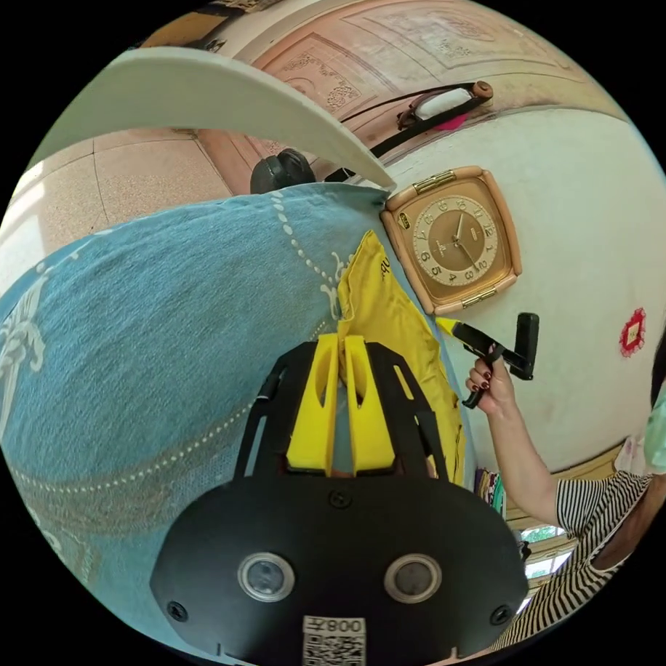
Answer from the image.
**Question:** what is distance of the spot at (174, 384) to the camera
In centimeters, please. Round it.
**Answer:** 9 centimeters from the camera.

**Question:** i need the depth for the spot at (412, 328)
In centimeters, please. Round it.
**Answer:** About 45 centimeters from the camera.

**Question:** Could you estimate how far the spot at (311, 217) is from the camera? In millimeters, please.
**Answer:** It's about 247 millimeters away.

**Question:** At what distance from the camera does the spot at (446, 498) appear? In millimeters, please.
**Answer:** 41 millimeters from the camera.

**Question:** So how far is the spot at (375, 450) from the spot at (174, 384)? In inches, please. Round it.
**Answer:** Roughly 4 inches in a straight line.

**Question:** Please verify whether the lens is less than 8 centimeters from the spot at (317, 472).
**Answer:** Yes

